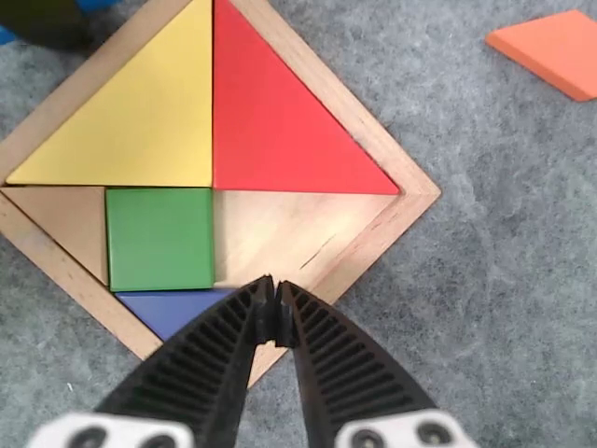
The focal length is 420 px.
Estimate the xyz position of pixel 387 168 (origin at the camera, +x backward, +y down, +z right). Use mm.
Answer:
(-163, -20, 36)

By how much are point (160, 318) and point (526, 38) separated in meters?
0.18

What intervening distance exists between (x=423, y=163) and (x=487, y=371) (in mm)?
91

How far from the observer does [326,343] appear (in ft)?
0.34

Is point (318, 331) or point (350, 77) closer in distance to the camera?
point (318, 331)

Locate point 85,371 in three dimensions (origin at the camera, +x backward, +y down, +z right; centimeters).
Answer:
(-16.1, 5.7, -7.9)

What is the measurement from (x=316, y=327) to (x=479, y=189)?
104 millimetres

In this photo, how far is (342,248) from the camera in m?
0.17

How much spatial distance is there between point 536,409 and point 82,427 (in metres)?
0.18

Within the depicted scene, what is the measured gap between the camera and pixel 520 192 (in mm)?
176

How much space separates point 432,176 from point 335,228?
0.04 meters

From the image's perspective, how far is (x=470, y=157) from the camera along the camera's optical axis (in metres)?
0.17

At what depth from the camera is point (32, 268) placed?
158 mm

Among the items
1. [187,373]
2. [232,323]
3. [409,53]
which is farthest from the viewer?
[409,53]

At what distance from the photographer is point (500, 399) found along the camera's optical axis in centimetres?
17.9

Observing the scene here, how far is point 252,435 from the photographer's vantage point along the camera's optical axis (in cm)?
16.9

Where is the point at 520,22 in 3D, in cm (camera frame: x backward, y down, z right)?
(-17.3, -8.0, 9.2)

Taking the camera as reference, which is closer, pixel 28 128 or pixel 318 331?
pixel 318 331

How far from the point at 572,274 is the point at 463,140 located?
0.245 feet

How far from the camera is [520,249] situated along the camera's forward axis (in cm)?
17.7

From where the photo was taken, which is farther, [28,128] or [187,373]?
[28,128]

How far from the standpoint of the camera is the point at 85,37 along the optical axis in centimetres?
15.2

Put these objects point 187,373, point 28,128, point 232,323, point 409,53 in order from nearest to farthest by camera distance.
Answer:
point 187,373, point 232,323, point 28,128, point 409,53
